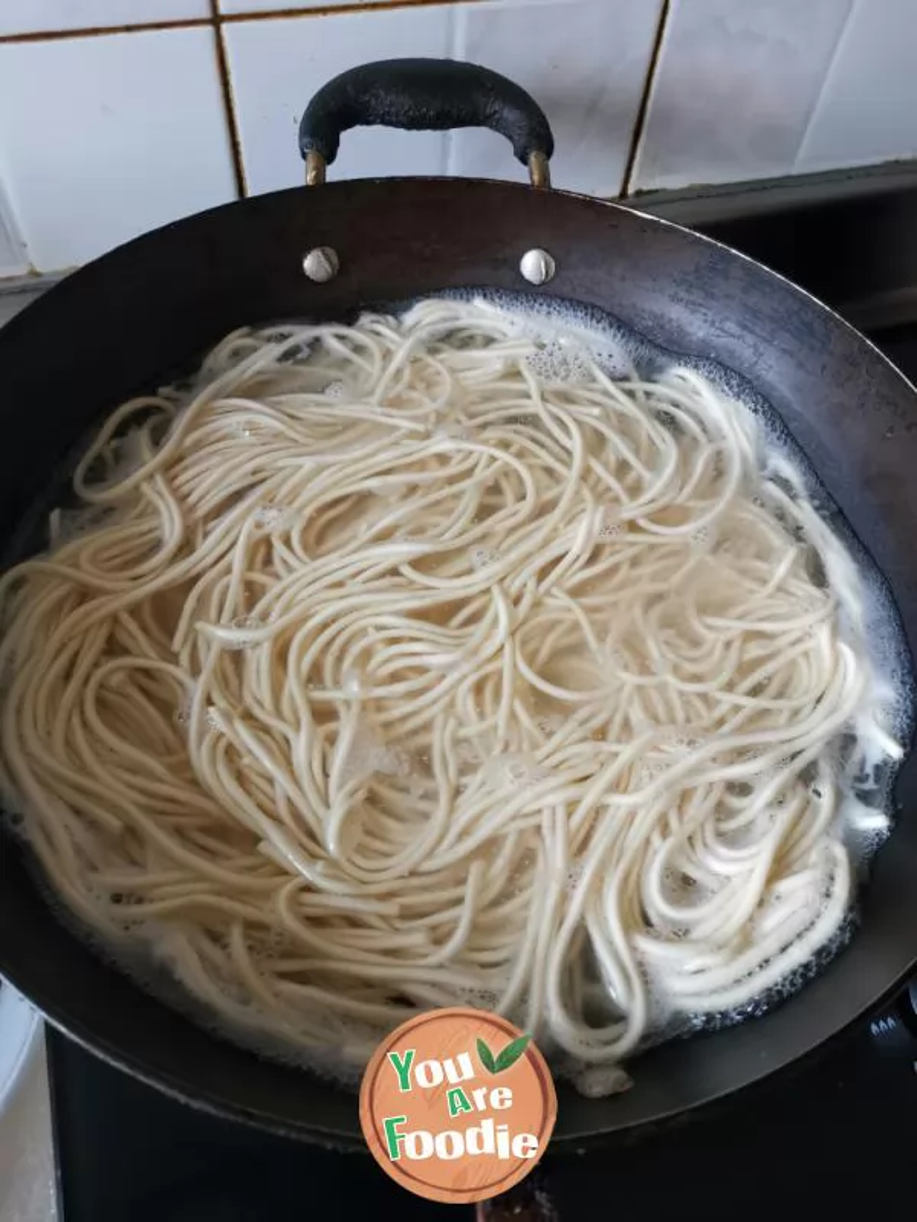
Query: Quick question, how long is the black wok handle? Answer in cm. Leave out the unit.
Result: 9.8
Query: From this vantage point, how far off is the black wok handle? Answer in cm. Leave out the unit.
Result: 69.0
